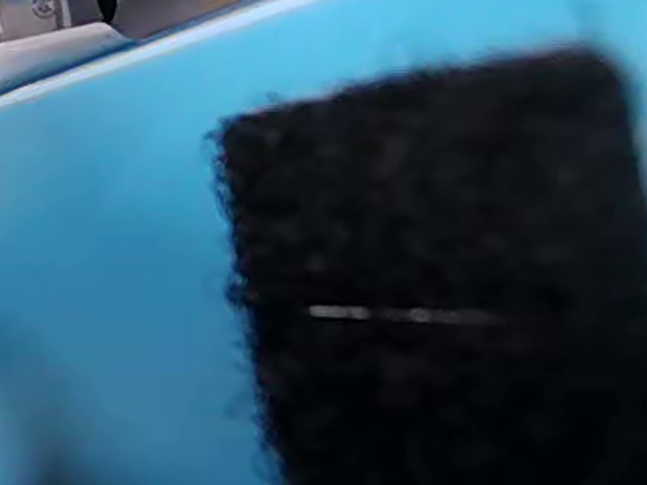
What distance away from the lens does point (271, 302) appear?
0.066 metres

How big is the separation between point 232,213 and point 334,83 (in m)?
0.013

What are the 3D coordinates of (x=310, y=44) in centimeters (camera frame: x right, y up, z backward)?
(-0.1, 1.2, -5.8)

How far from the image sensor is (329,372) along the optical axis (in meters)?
0.065

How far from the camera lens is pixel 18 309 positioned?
0.268 feet

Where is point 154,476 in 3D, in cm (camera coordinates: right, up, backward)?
(-1.4, -2.0, -7.8)

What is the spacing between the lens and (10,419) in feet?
0.285

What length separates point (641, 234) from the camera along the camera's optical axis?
5.2cm

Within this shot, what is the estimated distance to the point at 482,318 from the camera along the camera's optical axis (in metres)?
0.058

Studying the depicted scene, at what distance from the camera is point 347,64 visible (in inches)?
2.26

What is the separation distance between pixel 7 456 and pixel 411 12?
0.062m

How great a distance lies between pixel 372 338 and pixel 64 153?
1.15 inches

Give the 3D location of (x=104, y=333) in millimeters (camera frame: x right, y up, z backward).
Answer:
(-18, -8, -76)

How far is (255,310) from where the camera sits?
67 mm

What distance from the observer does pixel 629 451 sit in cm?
5.6

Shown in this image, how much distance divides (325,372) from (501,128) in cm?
2.1
